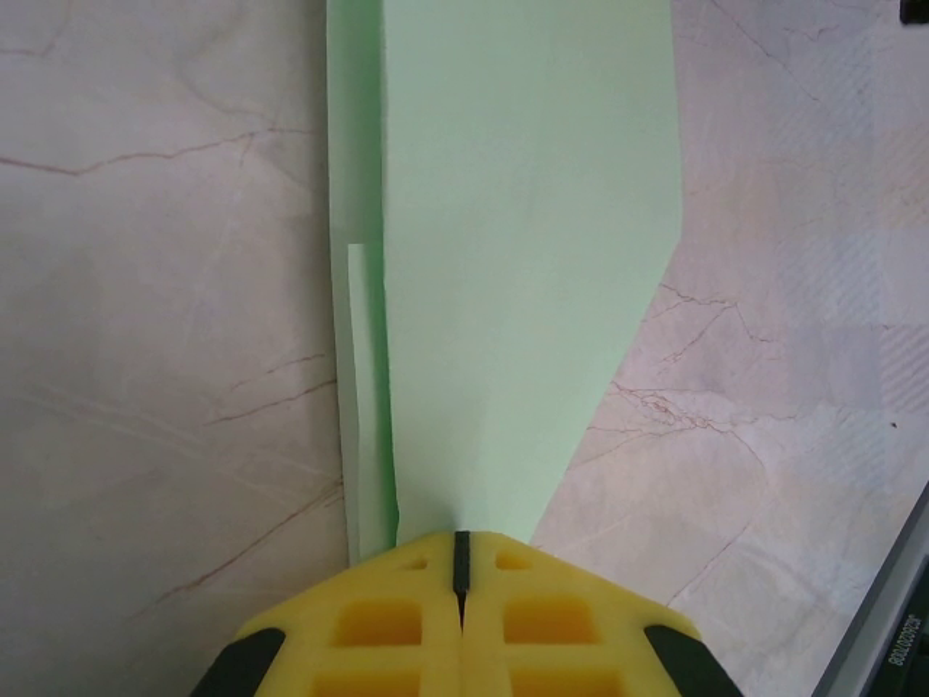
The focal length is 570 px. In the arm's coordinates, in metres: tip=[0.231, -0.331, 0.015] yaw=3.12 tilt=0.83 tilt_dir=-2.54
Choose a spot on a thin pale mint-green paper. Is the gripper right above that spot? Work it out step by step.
Thin pale mint-green paper: at (353, 22)
Where the gripper would land: (443, 558)
Gap right in the image: about -0.019 m
Gap up in the image: about 0.083 m
Image right, in the arm's axes = (cos(yaw), sin(yaw)) = (cos(3.12), sin(3.12)) = (-1.000, 0.022)
Image up, in the arm's axes = (-sin(yaw), cos(yaw)) = (-0.022, -1.000)
Move = gap right * image right + gap up * image up = -0.019 * (-1.000, 0.022) + 0.083 * (-0.022, -1.000) = (0.017, -0.083) m
Goal = tip + move = (0.231, -0.331) + (0.017, -0.083) = (0.248, -0.414) m
Distance to move = sqrt(0.017^2 + (-0.083)^2) = 0.085 m
Lined up (within 0.02 m)? 0.085 >= 0.02, so no
